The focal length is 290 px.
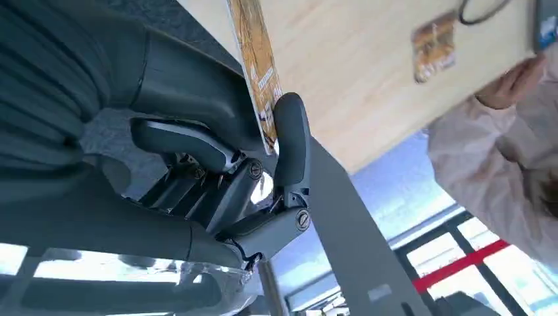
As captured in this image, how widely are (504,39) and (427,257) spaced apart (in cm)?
296.2

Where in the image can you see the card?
(258, 73)

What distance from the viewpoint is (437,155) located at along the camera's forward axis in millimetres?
723

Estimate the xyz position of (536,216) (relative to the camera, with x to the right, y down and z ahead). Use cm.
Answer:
(53.1, 11.8, 58.2)

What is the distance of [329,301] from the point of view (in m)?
2.943

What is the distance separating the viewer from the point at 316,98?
364mm

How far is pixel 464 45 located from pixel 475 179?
415 millimetres

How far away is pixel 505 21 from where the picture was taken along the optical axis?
0.370 m

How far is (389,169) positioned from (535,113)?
1393mm

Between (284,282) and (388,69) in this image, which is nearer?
(388,69)

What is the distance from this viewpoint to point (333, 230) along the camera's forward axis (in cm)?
98.8

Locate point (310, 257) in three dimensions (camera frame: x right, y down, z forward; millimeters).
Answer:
(280, 868, 2525)

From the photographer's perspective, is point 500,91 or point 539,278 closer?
point 500,91

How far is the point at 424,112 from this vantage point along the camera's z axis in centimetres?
45.6

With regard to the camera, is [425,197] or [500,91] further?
[425,197]

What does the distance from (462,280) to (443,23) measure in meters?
2.812

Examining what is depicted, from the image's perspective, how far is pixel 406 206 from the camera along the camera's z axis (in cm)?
245.4

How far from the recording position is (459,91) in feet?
1.456
